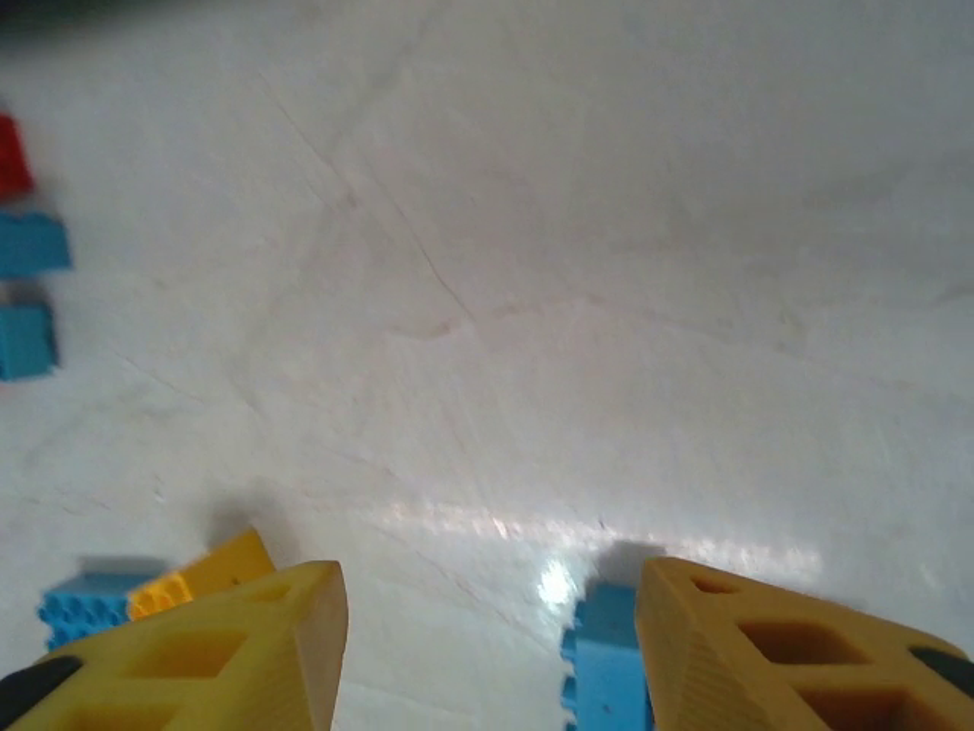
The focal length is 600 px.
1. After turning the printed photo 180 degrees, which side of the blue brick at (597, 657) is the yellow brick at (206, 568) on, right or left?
right
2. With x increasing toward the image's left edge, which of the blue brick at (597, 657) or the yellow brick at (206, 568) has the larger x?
the yellow brick
